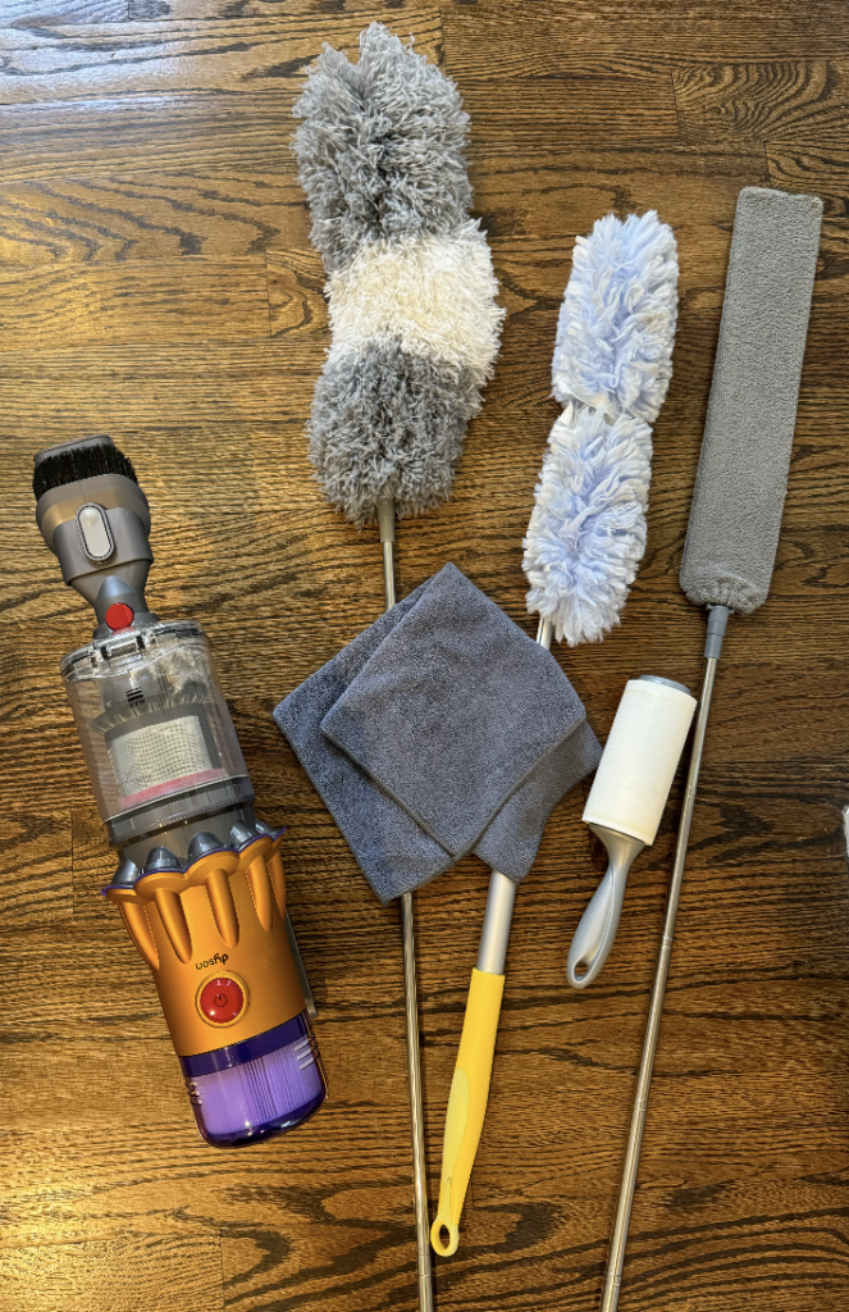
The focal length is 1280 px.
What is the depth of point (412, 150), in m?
0.890
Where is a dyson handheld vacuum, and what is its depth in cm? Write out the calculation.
Pixel: (179, 815)
Opposite edges: (74, 442), (269, 1135)
Span in pixels = √((269 - 74)² + (1135 - 442)²) = 720 px
Actual span ≈ 44.4 cm
Depth = focal length · actual span / span in pixels = 1280 · 44.4 / 720 = 78.9 cm
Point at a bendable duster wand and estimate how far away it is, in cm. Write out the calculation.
Pixel: (573, 557)
Opposite edges: (438, 1251), (651, 212)
Span in pixels = √((651 - 438)² + (1251 - 212)²) = 1061 px
Actual span ≈ 74.1 cm
Depth = focal length · actual span / span in pixels = 1280 · 74.1 / 1061 = 89.4 cm
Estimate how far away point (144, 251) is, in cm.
95.2
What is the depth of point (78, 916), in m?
0.904
